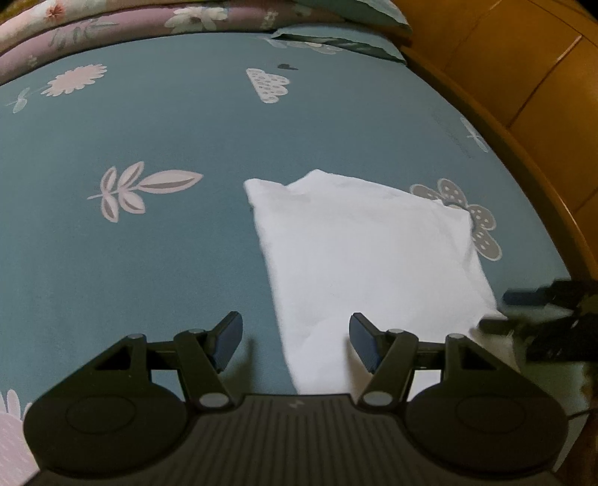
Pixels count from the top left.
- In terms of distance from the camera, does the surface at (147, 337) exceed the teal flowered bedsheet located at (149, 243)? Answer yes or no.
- No
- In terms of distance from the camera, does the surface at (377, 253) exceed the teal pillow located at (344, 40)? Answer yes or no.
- No
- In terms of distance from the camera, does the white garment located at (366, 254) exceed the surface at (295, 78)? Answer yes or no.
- No
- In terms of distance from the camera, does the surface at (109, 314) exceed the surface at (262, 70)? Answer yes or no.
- No
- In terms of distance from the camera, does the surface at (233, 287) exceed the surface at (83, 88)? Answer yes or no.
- No
